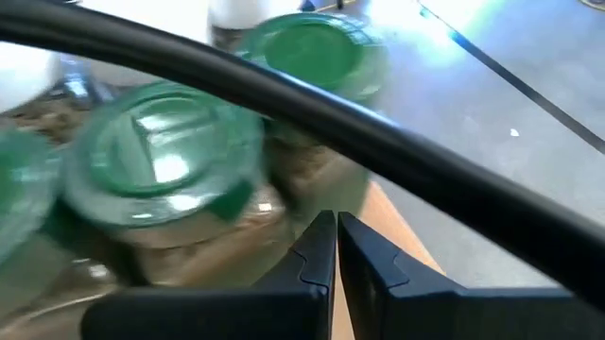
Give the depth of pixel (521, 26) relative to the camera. The camera is 1906 millimeters from pixel (521, 26).
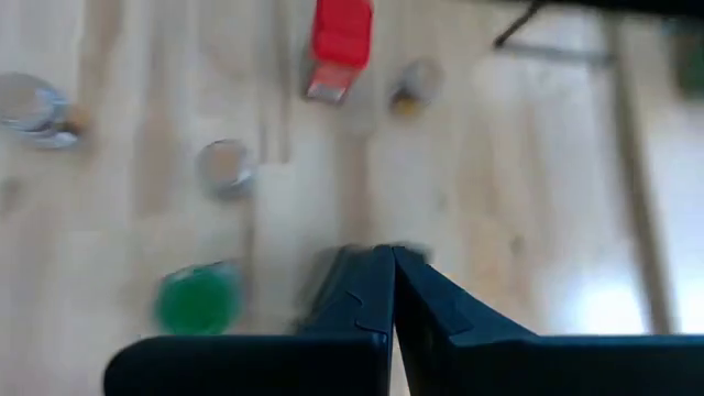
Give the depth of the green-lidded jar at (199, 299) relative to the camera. The camera is 200 millimeters from the green-lidded jar at (199, 299).
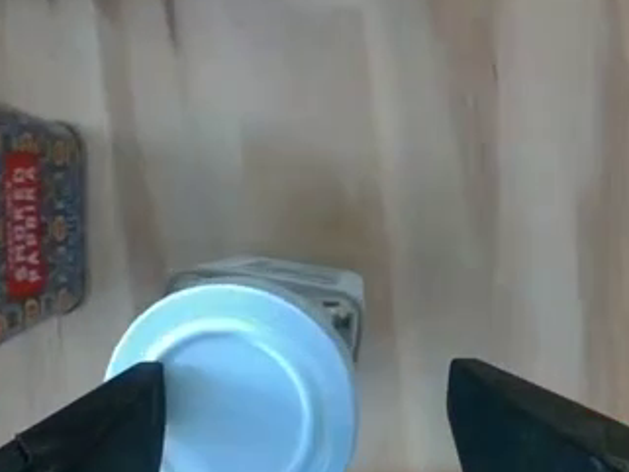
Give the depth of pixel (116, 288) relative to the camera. The camera is 210 millimeters from pixel (116, 288).
